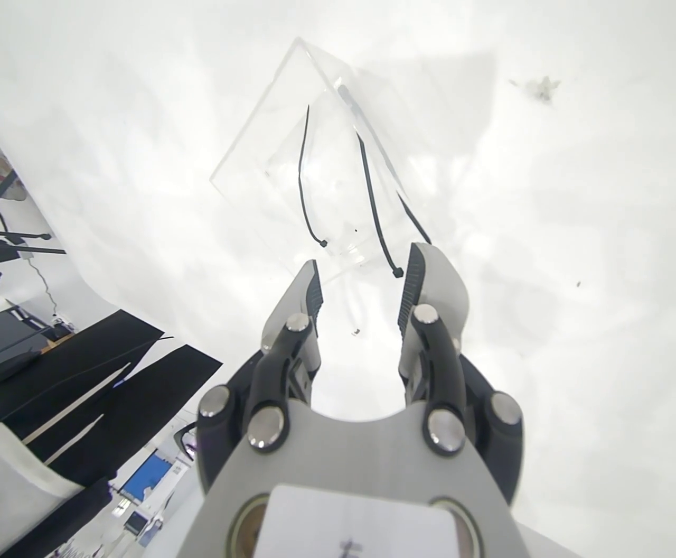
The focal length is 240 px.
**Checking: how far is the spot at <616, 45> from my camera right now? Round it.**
9 centimeters

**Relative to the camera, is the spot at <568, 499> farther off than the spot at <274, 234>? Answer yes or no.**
yes

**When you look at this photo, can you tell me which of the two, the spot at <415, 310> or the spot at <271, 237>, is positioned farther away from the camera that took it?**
the spot at <271, 237>

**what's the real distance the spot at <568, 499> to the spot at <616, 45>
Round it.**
36 centimeters

